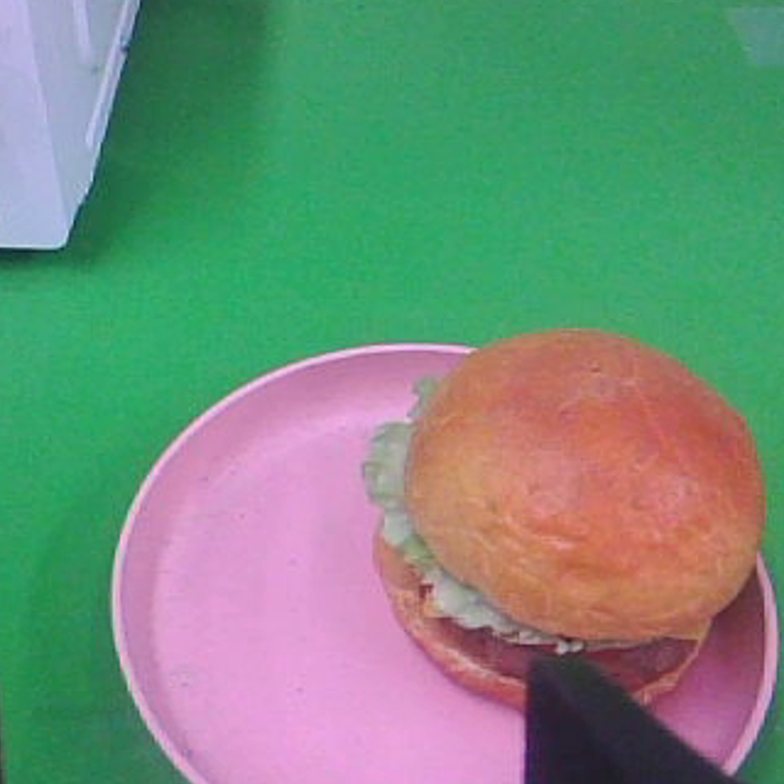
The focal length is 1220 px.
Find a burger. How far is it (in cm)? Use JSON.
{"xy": [576, 501], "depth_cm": 32.4}
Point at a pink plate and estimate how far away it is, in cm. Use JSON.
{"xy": [248, 625], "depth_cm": 41.5}
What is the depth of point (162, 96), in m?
0.622
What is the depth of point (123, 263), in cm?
53.7
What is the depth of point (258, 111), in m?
0.615
